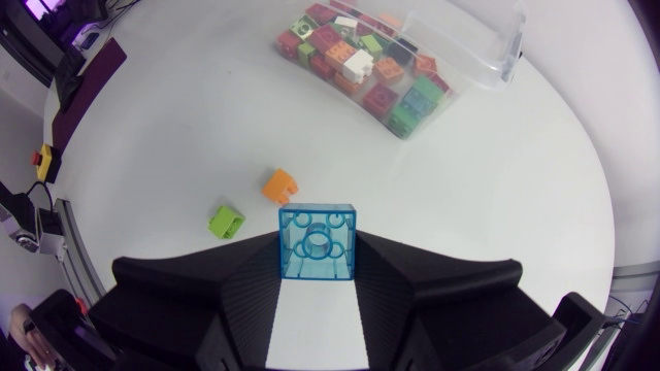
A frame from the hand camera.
the surface at (289, 63) observed depth:
12in
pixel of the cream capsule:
Not in frame
translucent blue brick pixel:
(318, 239)
